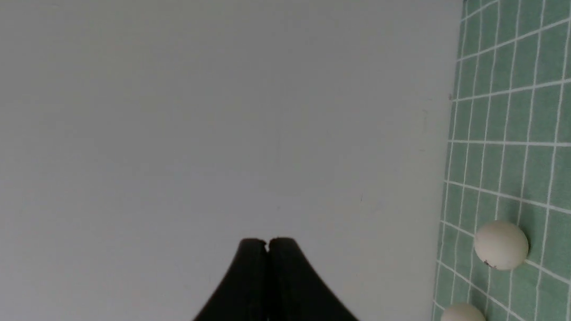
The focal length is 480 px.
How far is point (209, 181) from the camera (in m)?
0.572
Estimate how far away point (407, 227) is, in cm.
58.5
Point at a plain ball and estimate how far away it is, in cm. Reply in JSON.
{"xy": [501, 241], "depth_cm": 38.2}
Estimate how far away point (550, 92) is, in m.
0.380
